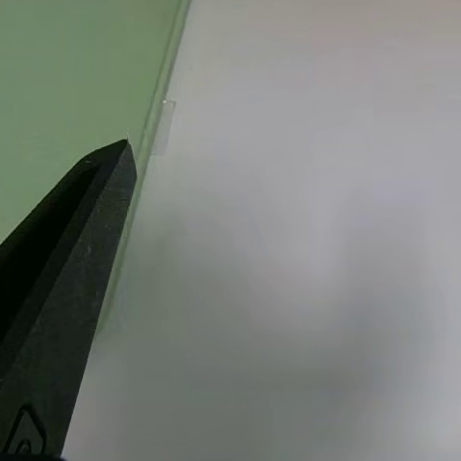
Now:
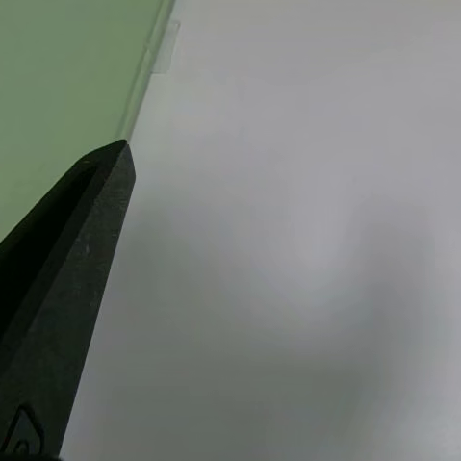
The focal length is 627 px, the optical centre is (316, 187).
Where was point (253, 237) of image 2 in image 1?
[255, 315]
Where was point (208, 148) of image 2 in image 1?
[208, 228]
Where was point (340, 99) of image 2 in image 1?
[333, 171]
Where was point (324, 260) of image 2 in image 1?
[324, 335]
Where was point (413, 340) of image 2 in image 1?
[413, 412]
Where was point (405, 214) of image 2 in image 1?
[401, 284]
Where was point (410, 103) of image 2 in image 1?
[401, 171]
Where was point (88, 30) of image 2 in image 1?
[88, 115]
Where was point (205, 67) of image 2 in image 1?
[202, 146]
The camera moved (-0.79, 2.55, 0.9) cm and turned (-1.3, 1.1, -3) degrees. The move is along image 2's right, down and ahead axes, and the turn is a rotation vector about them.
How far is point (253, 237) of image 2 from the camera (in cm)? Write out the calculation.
Same point in image 1: (255, 315)
Lens distortion: small
With the camera's turn undone = (255, 315) rotated by (1.3, -1.1, 3) degrees = (237, 297)
Disparity in y = 297 − 237 = 60 px
Pixels from centre = 297 − 187 = 110 px
Depth = (focal length × move down − pixels from centre × move ahead) ÷ disparity = (627 × 2.55 − 110 × 0.9) ÷ 60 = (1598.85 − 99) ÷ 60 = 1499.85 ÷ 60 = 25.0 cm
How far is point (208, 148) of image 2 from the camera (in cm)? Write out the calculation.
Same point in image 1: (208, 228)
Lens distortion: small
With the camera's turn undone = (208, 228) rotated by (1.3, -1.1, 3) degrees = (194, 208)
Disparity in y = 208 − 148 = 60 px
Pixels from centre = 208 − 187 = 21 px
Depth = (focal length × move down − pixels from centre × move ahead) ÷ disparity = (627 × 2.55 − 21 × 0.9) ÷ 60 = (1598.85 − 18.9) ÷ 60 = 1579.95 ÷ 60 = 26.3 cm
